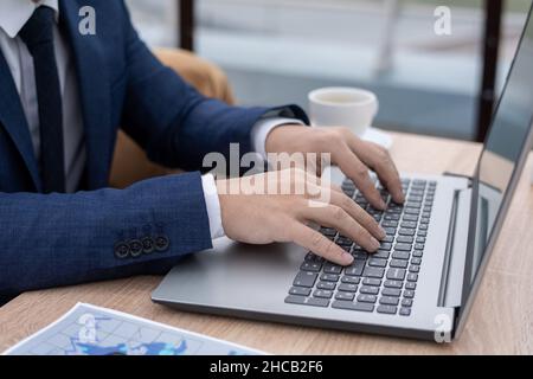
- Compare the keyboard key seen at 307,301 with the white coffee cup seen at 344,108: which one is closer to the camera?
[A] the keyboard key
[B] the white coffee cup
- [A]
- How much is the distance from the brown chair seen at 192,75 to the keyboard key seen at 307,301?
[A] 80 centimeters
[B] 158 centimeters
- [A]
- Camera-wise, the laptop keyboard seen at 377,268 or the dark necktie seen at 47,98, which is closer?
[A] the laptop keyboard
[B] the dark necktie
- [A]
